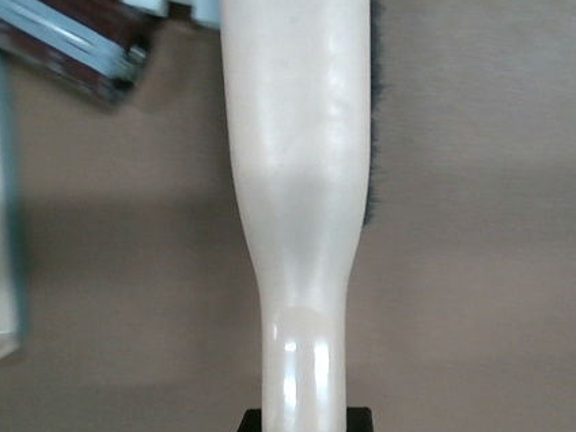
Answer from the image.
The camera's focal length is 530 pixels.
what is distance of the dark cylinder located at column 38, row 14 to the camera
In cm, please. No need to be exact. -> 17 centimeters
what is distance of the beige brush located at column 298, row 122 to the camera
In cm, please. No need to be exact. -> 14 centimeters
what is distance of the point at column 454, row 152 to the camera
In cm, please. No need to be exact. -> 19 centimeters
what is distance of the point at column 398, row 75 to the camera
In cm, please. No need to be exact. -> 18 centimeters
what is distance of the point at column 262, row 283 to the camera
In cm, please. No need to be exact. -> 14 centimeters
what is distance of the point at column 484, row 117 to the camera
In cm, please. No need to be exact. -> 18 centimeters
